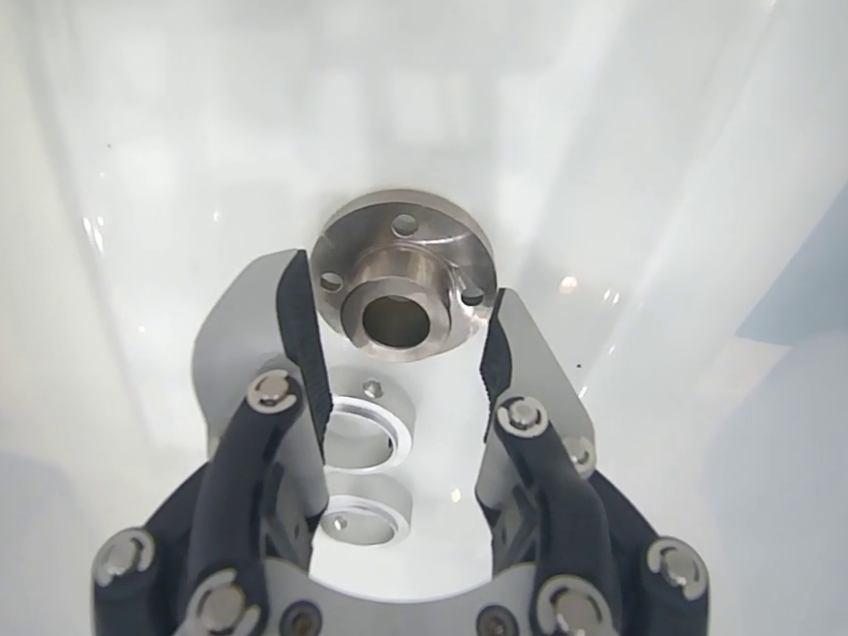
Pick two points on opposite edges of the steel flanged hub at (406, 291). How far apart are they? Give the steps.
Actual size ≈ 4.8 cm
Edges: (387, 190), (419, 359)
Size in pixels = √((419 - 387)² + (359 - 190)²) = 172 px
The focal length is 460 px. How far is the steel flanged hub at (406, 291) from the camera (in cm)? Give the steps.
Depth = focal length · actual size / size in pixels = 460 · 4.8 / 172 = 12.8 cm
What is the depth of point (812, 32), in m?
0.09
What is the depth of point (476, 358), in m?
0.16
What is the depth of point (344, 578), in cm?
28.5
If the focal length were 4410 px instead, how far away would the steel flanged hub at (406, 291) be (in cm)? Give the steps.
Depth = focal length · actual size / size in pixels = 4410 · 4.8 / 172 = 123.1 cm
